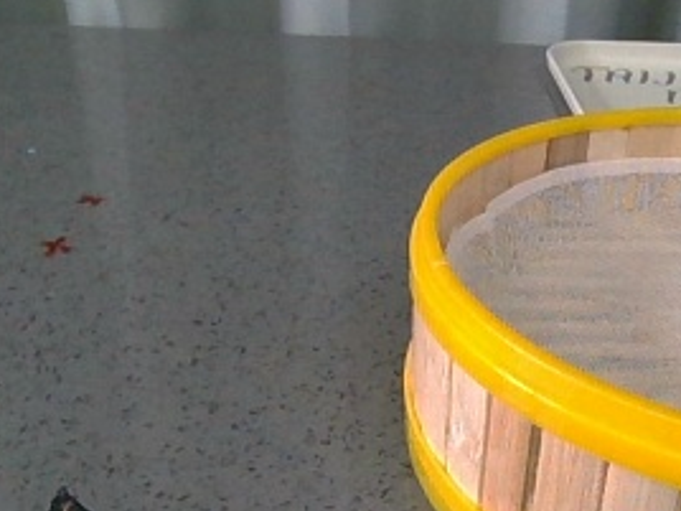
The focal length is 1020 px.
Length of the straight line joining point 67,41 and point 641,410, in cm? ~58.9 cm
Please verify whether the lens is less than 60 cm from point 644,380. Yes
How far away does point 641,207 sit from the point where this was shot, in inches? ~14.5 in
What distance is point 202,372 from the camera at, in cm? ~33.8 cm
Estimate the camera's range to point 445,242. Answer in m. ~0.293 m
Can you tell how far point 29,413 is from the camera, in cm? ~31.9 cm
